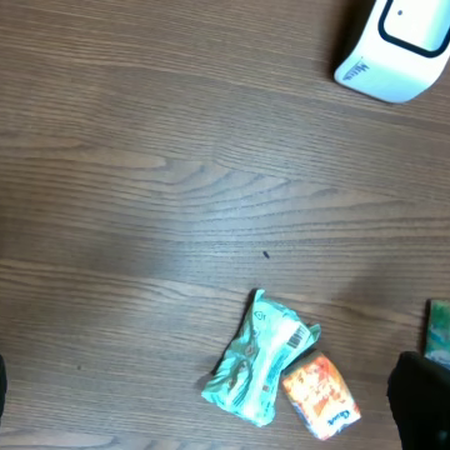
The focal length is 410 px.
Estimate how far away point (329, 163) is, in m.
0.435
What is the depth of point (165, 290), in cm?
41.0
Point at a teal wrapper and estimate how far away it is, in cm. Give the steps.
Position in the image: (273, 339)
Edge pixels: (232, 413), (289, 310)
Apparent size = √((289 − 232)² + (413 − 310)²) = 118 px
Actual size ≈ 11.2 cm
Distance = focal length × actual size / apparent size = 410 × 11.2 / 118 = 38.9 cm
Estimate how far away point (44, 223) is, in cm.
39.5
